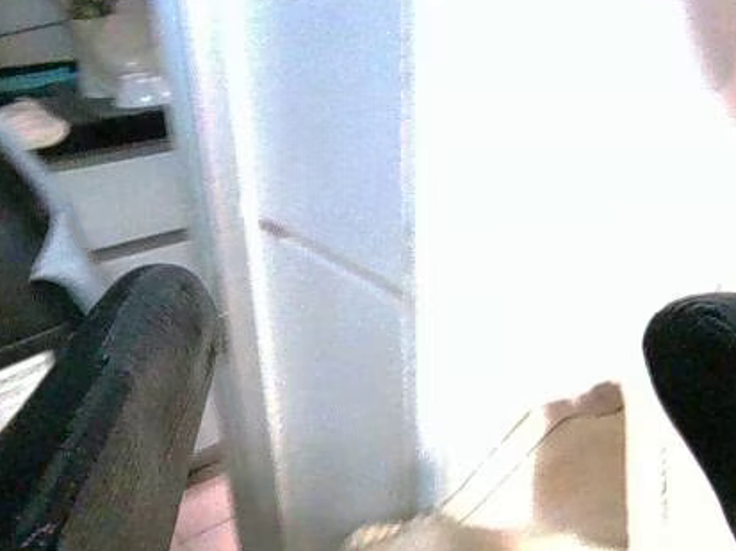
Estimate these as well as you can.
How far back from the lens is the surface at x=318, y=154? Use metres.

~0.289 metres

What is the distance between the camera and the surface at x=344, y=325? Use metres.

~0.306 metres

please estimate depth for the surface at x=405, y=175
Use metres.

~0.250 metres

Q: distance between the surface at x=318, y=154 and the surface at x=580, y=145? Use metres.

~0.105 metres

0.1 metres: is the surface at x=430, y=378 farther than that from the camera? True or false?

True

Which of the surface at x=95, y=377 or the surface at x=580, y=145 is the shorter distance from the camera?

The surface at x=95, y=377

How far apart are the surface at x=430, y=378 and the surface at x=95, y=377 in real space, point to point? Use metres.

~0.224 metres

From the camera, how far is the surface at x=248, y=382? Use metres.

~0.397 metres

